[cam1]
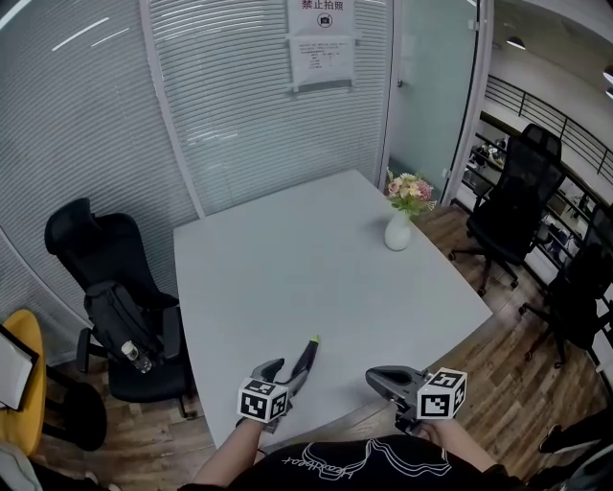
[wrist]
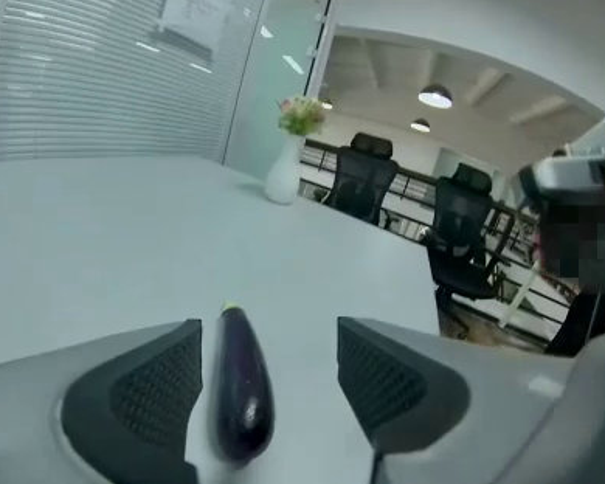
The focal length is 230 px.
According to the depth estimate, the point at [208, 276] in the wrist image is 30 cm from the camera.
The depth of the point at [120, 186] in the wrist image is 45 cm.
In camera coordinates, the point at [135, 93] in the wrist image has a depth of 63 cm.
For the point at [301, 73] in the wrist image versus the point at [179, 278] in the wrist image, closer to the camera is the point at [179, 278] in the wrist image.
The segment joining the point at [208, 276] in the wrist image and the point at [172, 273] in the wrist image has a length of 5 cm.
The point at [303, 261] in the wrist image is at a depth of 43 cm.
